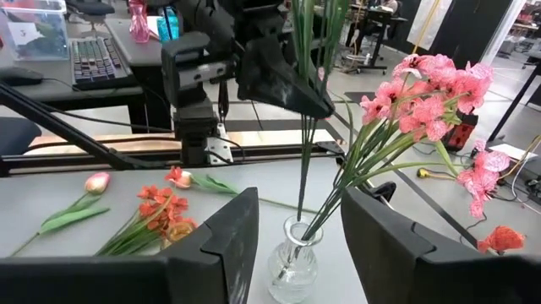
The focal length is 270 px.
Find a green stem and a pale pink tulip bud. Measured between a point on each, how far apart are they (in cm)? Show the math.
Green stem: at (25, 244), depth ≈ 41.1 cm
Pale pink tulip bud: at (96, 182), depth ≈ 51.2 cm
Offset across the image ≈ 9.3 cm
Depth offset = 51.2 - 41.1 = 10.1 cm
Straight-line distance = sqrt(offset across the image^2 + depth offset^2) = sqrt(9.3^2 + 10.1^2) = 13.7 cm
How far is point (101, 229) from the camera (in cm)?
45.1
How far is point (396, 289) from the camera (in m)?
0.067
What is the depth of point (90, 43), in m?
0.952
